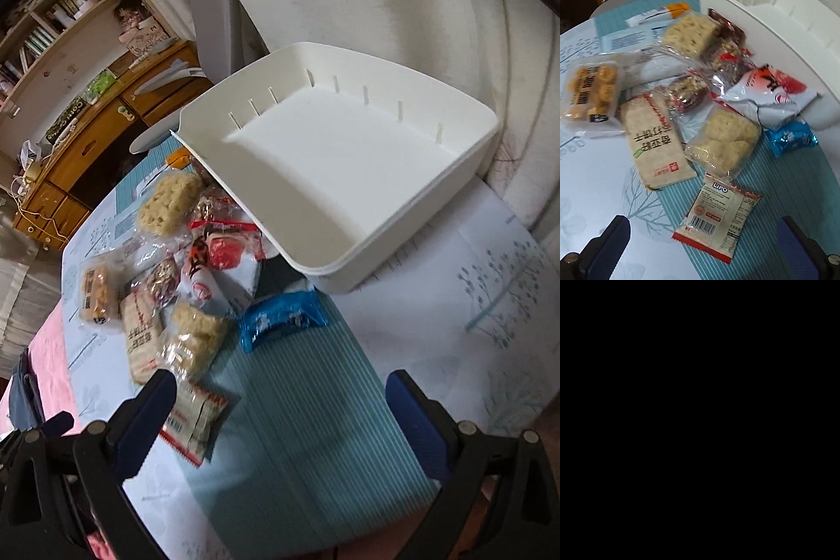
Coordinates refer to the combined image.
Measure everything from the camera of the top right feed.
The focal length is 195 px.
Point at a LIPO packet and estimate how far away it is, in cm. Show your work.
Location: (717, 214)
Opposite edges: (700, 250), (732, 184)
Size in pixels = sqrt((732 - 700)^2 + (250 - 184)^2) = 73 px
True size ≈ 7.9 cm
Depth = focal length * true size / size in pixels = 195 * 7.9 / 73 = 21.1 cm
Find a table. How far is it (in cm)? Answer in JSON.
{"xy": [575, 172], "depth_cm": 21.6}
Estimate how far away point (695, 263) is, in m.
0.202
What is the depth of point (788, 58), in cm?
20.4
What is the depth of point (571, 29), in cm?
28.6
